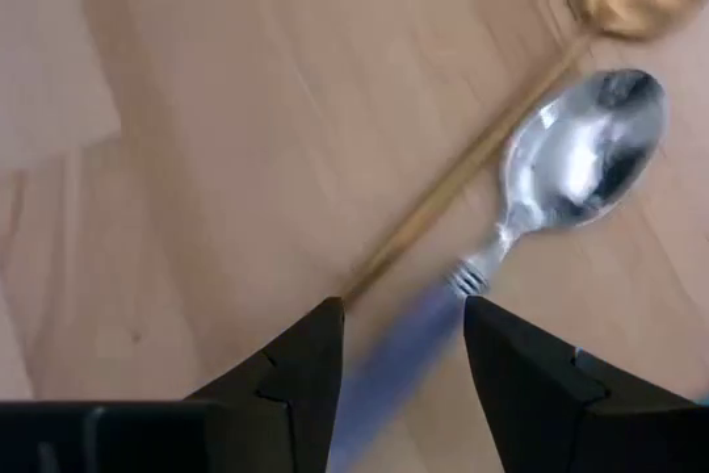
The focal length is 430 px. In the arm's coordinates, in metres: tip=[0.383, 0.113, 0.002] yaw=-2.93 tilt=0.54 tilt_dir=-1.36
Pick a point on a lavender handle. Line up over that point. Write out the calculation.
Lavender handle: pixel (380, 385)
Where the gripper would land: (408, 311)
Error right in the image ≈ -0.007 m
Error up in the image ≈ -0.020 m
Image right, in the arm's axes = (cos(yaw), sin(yaw)) = (cos(-2.93), sin(-2.93)) = (-0.978, -0.210)
Image up, in the arm's axes = (-sin(yaw), cos(yaw)) = (0.210, -0.978)
Move = error right × image right + error up × image up = -0.007 × (-0.978, -0.210) + (-0.020) × (0.210, -0.978) = (0.003, 0.021) m
Target = tip + move = (0.383, 0.113) + (0.003, 0.021) = (0.386, 0.134) m
Distance to move = √(0.003² + 0.021²) = 0.021 m
Lined up already (within 0.02 m)? 0.021 ≥ 0.02, so no
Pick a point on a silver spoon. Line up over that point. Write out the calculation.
Silver spoon: pixel (578, 153)
Where the gripper would land: (408, 311)
Error right in the image ≈ 0.050 m
Error up in the image ≈ 0.046 m
Image right, in the arm's axes = (cos(yaw), sin(yaw)) = (cos(-2.93), sin(-2.93)) = (-0.978, -0.210)
Image up, in the arm's axes = (-sin(yaw), cos(yaw)) = (0.210, -0.978)
Move = error right × image right + error up × image up = 0.050 × (-0.978, -0.210) + 0.046 × (0.210, -0.978) = (-0.039, -0.055) m
Target = tip + move = (0.383, 0.113) + (-0.039, -0.055) = (0.344, 0.058) m
Distance to move = √((-0.039)² + (-0.055)²) = 0.067 m
Lined up already (within 0.02 m)? 0.067 ≥ 0.02, so no
